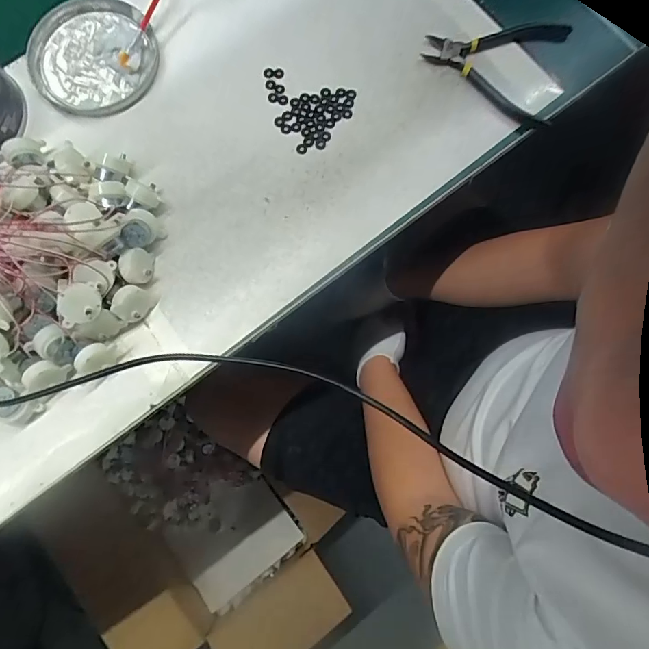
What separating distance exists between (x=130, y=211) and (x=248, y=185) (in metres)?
0.113

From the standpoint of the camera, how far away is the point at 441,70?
1.579 feet

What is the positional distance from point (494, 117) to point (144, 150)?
35.0cm

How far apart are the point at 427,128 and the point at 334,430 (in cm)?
37.7

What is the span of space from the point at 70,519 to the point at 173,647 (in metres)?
0.316

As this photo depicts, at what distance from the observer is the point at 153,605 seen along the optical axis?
2.868 ft

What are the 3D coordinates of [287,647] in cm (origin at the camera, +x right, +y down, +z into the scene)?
(-6.8, 59.7, 84.3)

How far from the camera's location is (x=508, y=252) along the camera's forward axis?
1.754 ft

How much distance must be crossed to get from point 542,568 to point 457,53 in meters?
0.476

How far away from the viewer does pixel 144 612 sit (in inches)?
33.95

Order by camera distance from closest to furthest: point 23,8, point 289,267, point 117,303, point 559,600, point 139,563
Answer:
point 559,600
point 117,303
point 289,267
point 23,8
point 139,563

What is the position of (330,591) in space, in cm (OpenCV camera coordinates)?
(1.1, 51.2, 87.3)

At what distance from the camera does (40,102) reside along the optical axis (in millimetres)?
451

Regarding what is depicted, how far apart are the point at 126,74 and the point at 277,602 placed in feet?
2.962

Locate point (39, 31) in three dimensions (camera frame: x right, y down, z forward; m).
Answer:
(-0.287, -0.295, 0.458)

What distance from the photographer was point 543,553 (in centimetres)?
25.0

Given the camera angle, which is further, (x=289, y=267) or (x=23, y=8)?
(x=23, y=8)

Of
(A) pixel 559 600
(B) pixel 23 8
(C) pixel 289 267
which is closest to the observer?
(A) pixel 559 600

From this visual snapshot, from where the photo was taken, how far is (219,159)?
454 mm

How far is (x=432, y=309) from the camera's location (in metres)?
0.619

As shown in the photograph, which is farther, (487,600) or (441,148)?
(441,148)

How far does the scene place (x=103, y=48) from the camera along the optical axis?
46.0 cm

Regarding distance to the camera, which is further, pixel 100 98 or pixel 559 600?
pixel 100 98
